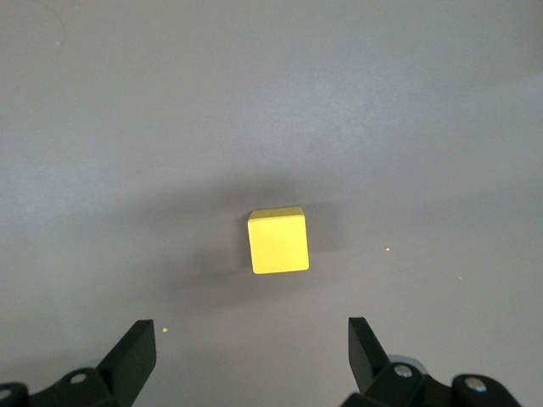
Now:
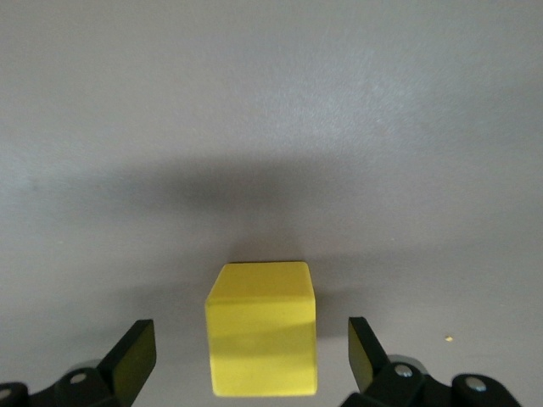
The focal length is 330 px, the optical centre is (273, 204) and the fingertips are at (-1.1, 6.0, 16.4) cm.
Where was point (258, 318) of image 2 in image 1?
[275, 228]
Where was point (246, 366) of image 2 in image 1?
[270, 255]
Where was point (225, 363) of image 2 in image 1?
[259, 255]
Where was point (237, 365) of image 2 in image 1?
[265, 255]
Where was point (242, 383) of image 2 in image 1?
[268, 265]
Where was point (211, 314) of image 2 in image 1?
[251, 227]
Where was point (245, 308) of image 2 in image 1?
[268, 222]
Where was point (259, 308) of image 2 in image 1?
[276, 222]
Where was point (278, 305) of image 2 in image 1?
[286, 220]
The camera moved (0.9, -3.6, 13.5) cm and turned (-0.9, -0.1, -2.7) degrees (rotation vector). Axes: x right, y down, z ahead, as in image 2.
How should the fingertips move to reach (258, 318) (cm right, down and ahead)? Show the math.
Match in image 1: (275, 228)
Lens distortion: small
Without the rotation = (275, 228) rotated by (0.9, 0.1, 2.7) degrees = (275, 223)
Shift in y = 223 − 318 = -95 px
Pixels from centre = 223 − 204 = 19 px
Depth = (focal length × move down − pixels from centre × move ahead) ÷ shift = (330 × (-3.6) − 19 × 13.5) ÷ (-95) = (-1188 − 256.5) ÷ (-95) = -1444.5 ÷ (-95) = 15.2 cm
Right of the camera = (x − centre x) × depth ÷ focal length = (258 − 273) × 15.2 ÷ 330 = -0.7 cm
Down from the camera = (y − centre y) × depth ÷ focal length = (318 − 204) × 15.2 ÷ 330 = 5.3 cm
From the fingertips = (right, down, depth) − fingertips = (-0.7, 5.3, 15.2) − (-1.1, 6.0, 16.4) = (0.4, -0.7, -1.2) cm
If I closed now, would that point be between the fingertips? yes
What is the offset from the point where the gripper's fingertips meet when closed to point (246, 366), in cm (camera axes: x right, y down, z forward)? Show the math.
Match in image 1: (270, 255)
Lens distortion: small
Without the rotation = (270, 255) rotated by (0.9, 0.1, 2.7) degrees = (268, 250)
Shift in y = 250 − 366 = -116 px
Pixels from centre = 250 − 204 = 46 px
Depth = (focal length × move down − pixels from centre × move ahead) ÷ shift = (330 × (-3.6) − 46 × 13.5) ÷ (-116) = (-1188 − 621) ÷ (-116) = -1809 ÷ (-116) = 15.6 cm
Right of the camera = (x − centre x) × depth ÷ focal length = (246 − 273) × 15.6 ÷ 330 = -1.3 cm
Down from the camera = (y − centre y) × depth ÷ focal length = (366 − 204) × 15.6 ÷ 330 = 7.7 cm
From the fingertips = (right, down, depth) − fingertips = (-1.3, 7.7, 15.6) − (-1.1, 6.0, 16.4) = (-0.2, 1.7, -0.8) cm
If I closed now, would that point be between the fingertips? maybe
